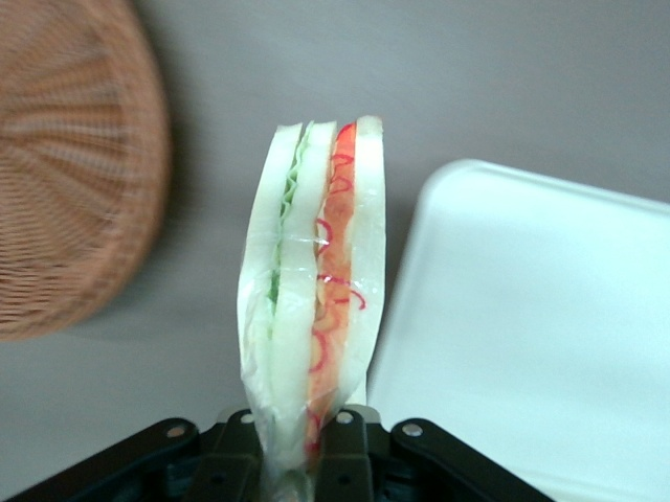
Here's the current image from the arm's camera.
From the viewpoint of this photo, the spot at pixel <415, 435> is 10.6 cm away.
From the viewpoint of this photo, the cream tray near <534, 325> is 31.3 cm away.
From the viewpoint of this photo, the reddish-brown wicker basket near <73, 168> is 28.2 cm away.
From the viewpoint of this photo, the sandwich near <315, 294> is 12.9 cm away.
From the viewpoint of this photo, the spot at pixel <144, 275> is 31.8 cm away.
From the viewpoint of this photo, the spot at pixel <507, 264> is 30.0 cm away.
